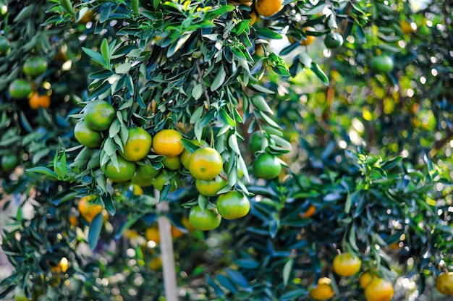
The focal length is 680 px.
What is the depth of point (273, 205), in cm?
163.1
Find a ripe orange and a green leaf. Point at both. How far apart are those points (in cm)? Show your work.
Ripe orange: at (205, 163), depth ≈ 121.4 cm
Green leaf: at (42, 171), depth ≈ 127.1 cm
Offset across the image ≈ 30.8 cm
Depth offset = 127.1 − 121.4 = 5.7 cm
Total distance = √(offset across the image² + depth offset²) = √(30.8² + 5.7²) = 31.3 cm
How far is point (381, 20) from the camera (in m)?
1.637
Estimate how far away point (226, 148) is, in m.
1.294
